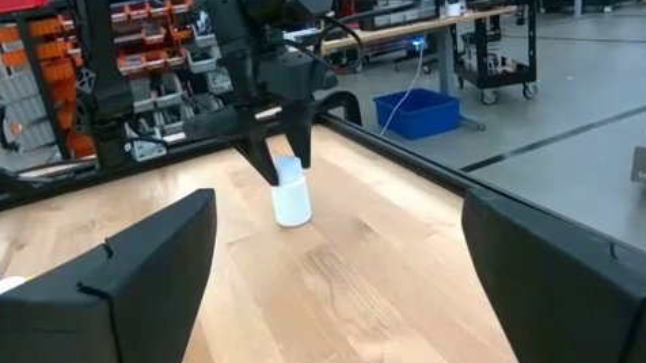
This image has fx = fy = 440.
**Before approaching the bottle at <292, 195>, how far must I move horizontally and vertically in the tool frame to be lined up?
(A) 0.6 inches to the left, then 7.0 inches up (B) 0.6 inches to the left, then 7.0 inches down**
(B) 0.6 inches to the left, then 7.0 inches down

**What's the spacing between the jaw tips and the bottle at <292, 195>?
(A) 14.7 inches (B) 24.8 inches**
(A) 14.7 inches

